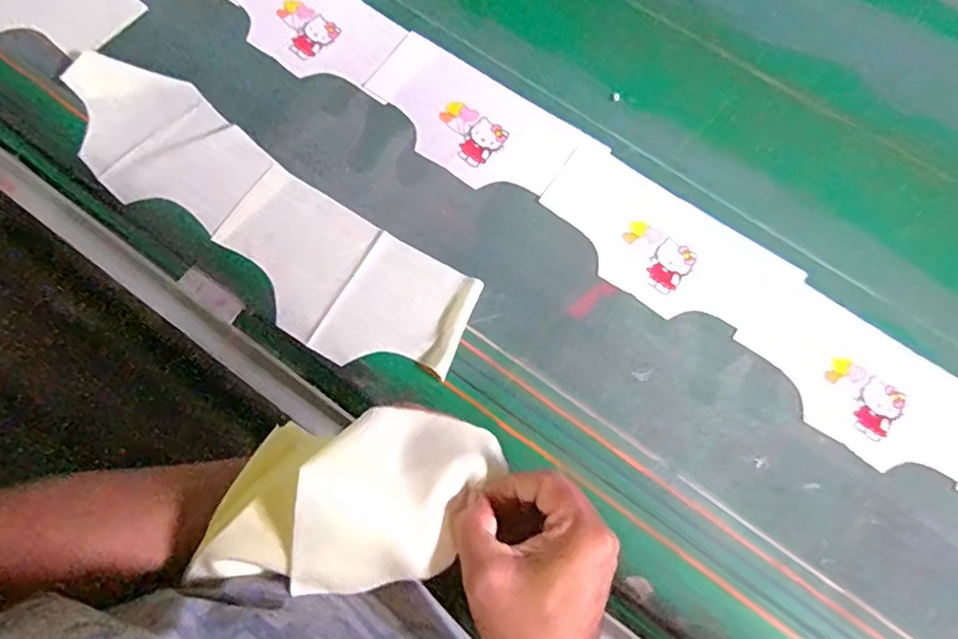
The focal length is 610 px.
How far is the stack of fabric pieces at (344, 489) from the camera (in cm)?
37.5
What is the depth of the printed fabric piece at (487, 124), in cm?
71.9
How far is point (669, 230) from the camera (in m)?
0.669
